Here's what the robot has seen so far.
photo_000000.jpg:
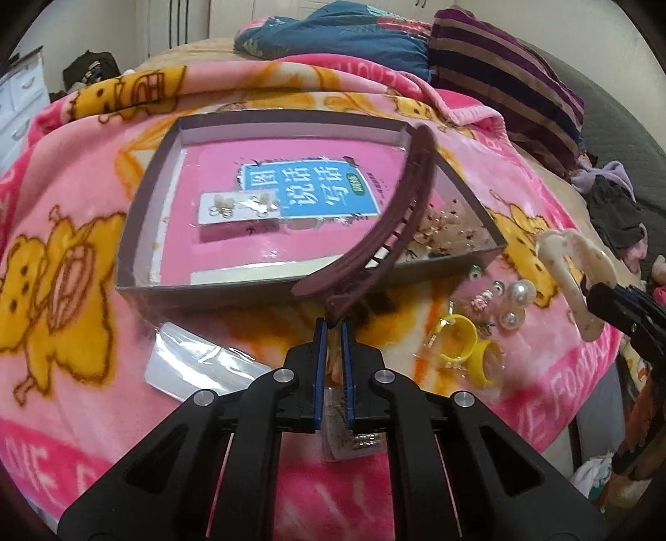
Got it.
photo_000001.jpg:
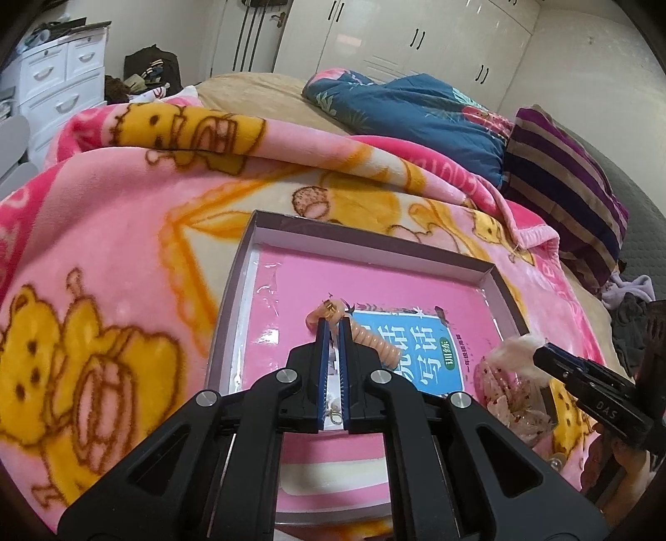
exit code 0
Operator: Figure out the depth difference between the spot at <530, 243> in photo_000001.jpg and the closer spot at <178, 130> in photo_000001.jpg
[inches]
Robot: Approx. 7.7in.
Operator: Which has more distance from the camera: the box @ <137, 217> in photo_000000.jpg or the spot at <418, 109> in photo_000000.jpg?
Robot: The spot at <418, 109> in photo_000000.jpg.
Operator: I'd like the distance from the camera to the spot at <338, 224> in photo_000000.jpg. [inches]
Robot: Approx. 8.5in.
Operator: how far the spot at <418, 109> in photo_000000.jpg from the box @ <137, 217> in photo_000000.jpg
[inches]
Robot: Approx. 20.4in.
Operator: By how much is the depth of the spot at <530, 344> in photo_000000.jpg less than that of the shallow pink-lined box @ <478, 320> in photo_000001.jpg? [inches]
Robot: 3.2in.
